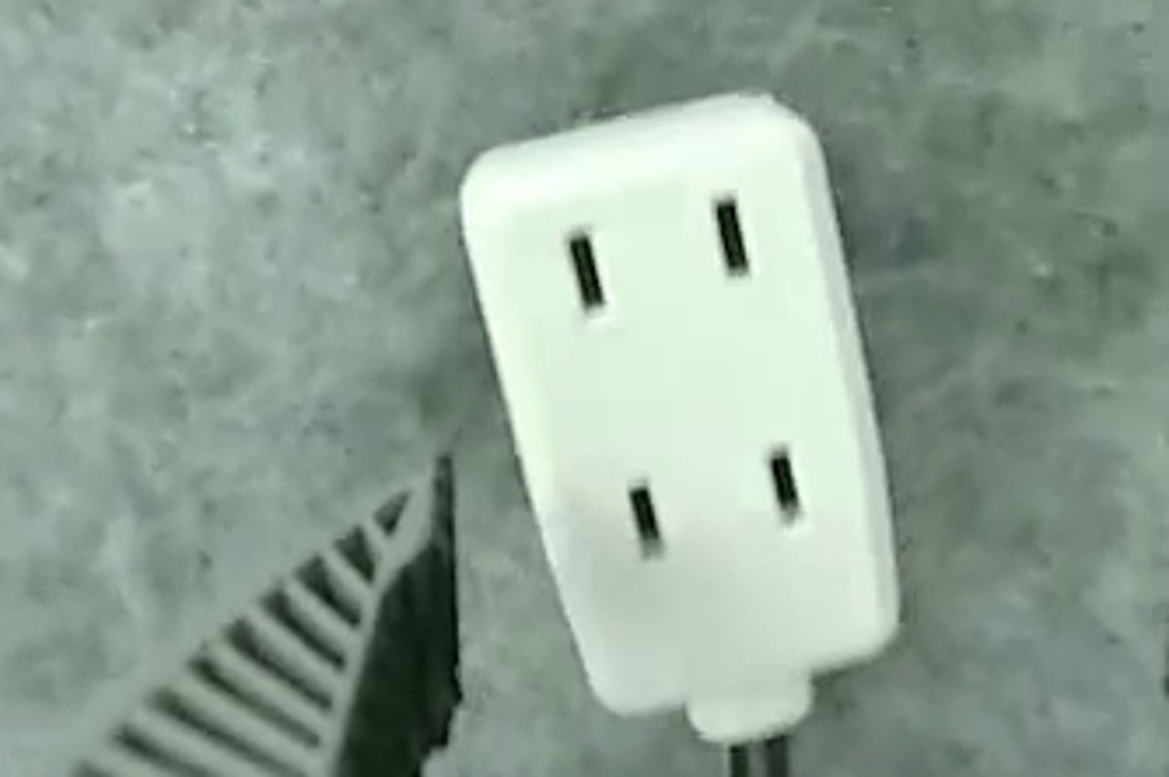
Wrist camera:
**What's the biggest dimension of the white plastic outlet block, in cm? Leave out the unit.**
5.3

**The white plastic outlet block — how wide is it in reality, in cm? Leave out the unit.**
2.7

**Where along the depth axis is the white plastic outlet block, counting from the camera, in cm? Leave out the unit.**
12.1

